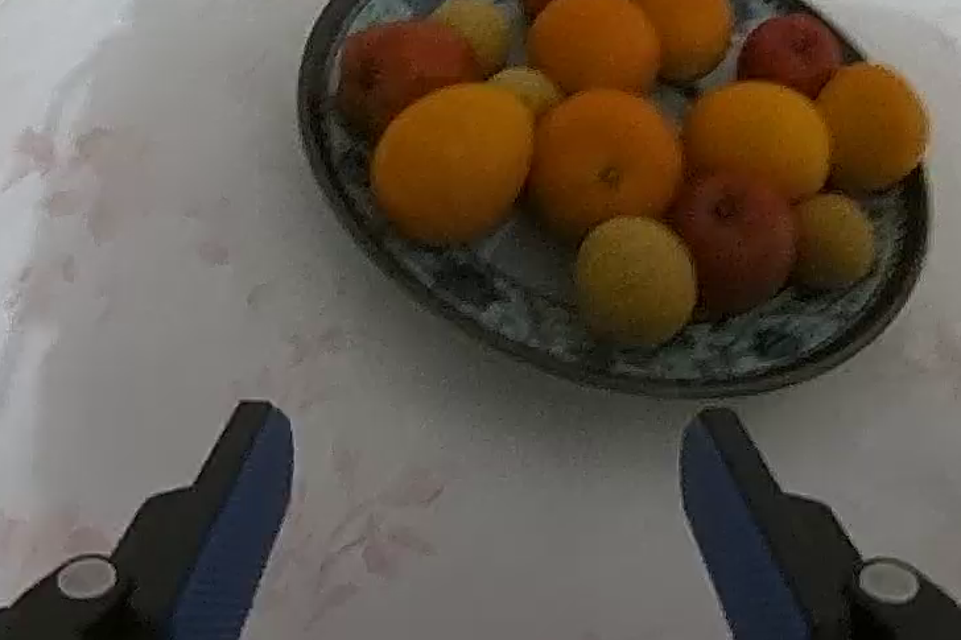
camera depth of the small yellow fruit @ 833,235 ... 17.9 cm
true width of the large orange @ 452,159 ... 3.4 cm
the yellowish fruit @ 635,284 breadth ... 2.5 cm
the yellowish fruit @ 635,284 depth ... 16.1 cm
